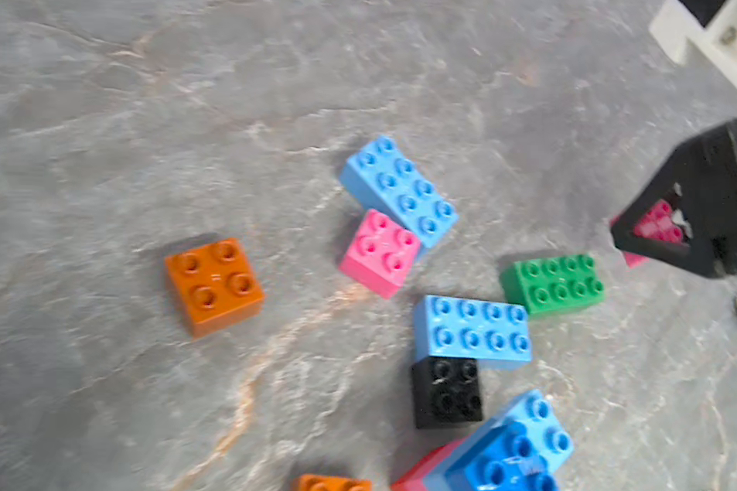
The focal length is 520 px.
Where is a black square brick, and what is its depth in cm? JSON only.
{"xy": [445, 390], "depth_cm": 26.7}
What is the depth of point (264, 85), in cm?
30.2
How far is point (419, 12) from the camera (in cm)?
38.4
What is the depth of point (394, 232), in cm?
28.3
